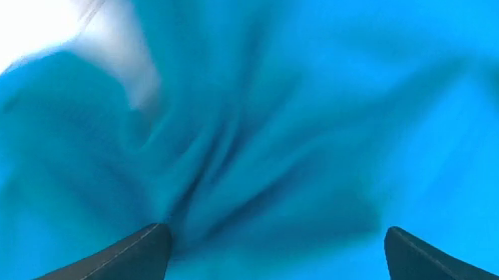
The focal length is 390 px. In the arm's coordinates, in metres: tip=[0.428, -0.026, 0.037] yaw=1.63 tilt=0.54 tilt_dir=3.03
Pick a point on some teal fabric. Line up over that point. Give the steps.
Teal fabric: at (356, 91)
Spot straight below the gripper: (270, 217)
Gap right in the image: about 0.031 m
Gap up in the image: about 0.052 m
Image right, in the arm's axes = (cos(yaw), sin(yaw)) = (cos(1.63), sin(1.63)) = (-0.059, 0.998)
Image up, in the arm's axes = (-sin(yaw), cos(yaw)) = (-0.998, -0.059)
Move = gap right * image right + gap up * image up = 0.031 * (-0.059, 0.998) + 0.052 * (-0.998, -0.059) = (-0.054, 0.028) m
New position = tip + move = (0.428, -0.026) + (-0.054, 0.028) = (0.374, 0.002) m
Distance to move = sqrt((-0.054)^2 + 0.028^2) = 0.061 m
Already lined up (within 0.02 m)? 0.061 >= 0.02, so no
